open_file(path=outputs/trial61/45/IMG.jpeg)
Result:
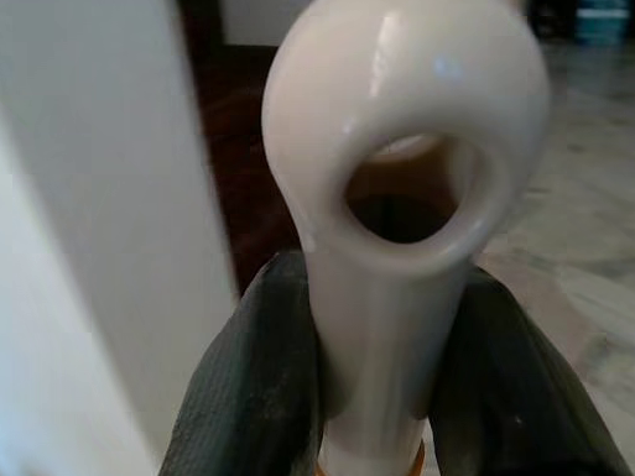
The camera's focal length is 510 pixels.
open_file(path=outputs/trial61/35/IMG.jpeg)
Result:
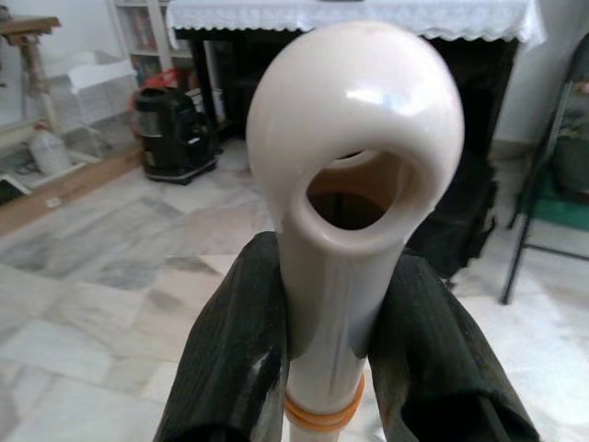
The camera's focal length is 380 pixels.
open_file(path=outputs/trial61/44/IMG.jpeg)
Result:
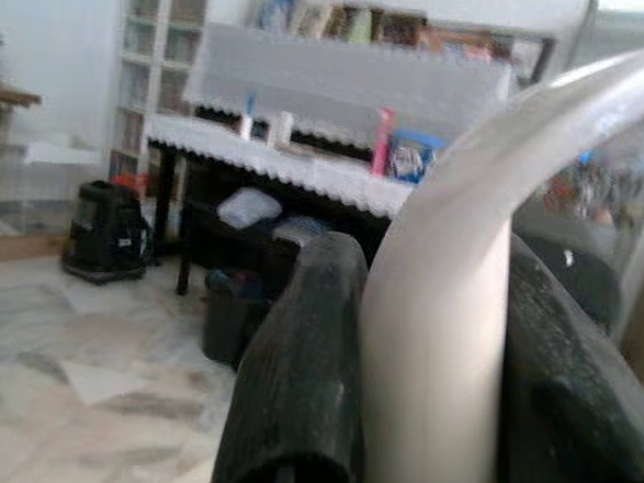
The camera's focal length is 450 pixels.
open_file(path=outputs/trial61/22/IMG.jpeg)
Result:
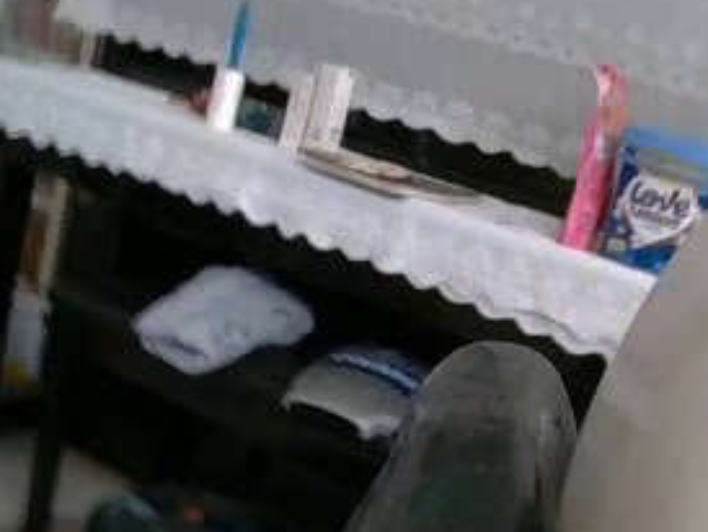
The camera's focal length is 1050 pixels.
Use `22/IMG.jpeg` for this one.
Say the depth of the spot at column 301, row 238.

Somewhere near 1416 millimetres.

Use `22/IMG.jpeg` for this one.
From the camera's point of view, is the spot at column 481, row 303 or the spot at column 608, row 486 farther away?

The spot at column 481, row 303 is farther.

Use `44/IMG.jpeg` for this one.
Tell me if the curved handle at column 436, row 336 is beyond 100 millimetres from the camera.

No

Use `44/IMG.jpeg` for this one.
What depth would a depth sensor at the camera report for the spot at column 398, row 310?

I'd estimate 63 millimetres.

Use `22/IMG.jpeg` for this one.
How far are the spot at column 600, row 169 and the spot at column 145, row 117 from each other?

approx 649 millimetres

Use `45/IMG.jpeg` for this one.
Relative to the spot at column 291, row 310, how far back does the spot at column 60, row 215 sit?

My estimate is 278 millimetres.

